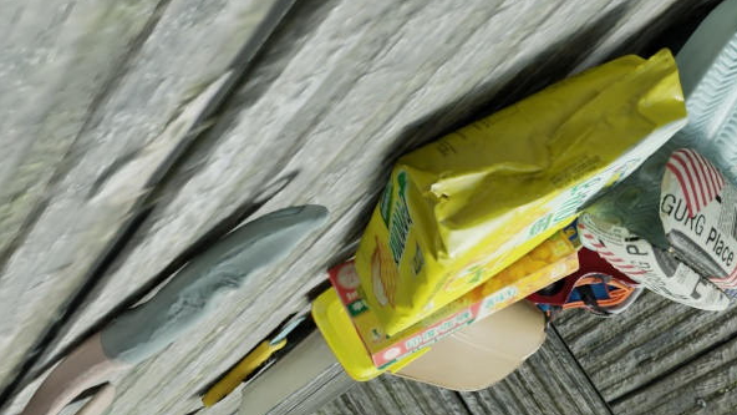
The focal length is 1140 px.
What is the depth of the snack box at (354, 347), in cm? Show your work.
Edges: (312, 302), (407, 365)
Actual size: about 8.6 cm
Size in pixels = sqrt((407 - 312)^2 + (365 - 302)^2) = 114 px
Depth = focal length * actual size / size in pixels = 1140 * 8.6 / 114 = 86.0 cm
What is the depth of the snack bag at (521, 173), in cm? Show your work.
Edges: (357, 276), (679, 76)
Actual size: about 21.8 cm
Size in pixels = sqrt((679 - 357)^2 + (276 - 76)^2) = 379 px
Depth = focal length * actual size / size in pixels = 1140 * 21.8 / 379 = 65.6 cm
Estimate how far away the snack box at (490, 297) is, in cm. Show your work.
Edges: (336, 358), (574, 226)
Actual size: about 18.7 cm
Size in pixels = sqrt((574 - 336)^2 + (358 - 226)^2) = 272 px
Depth = focal length * actual size / size in pixels = 1140 * 18.7 / 272 = 78.4 cm
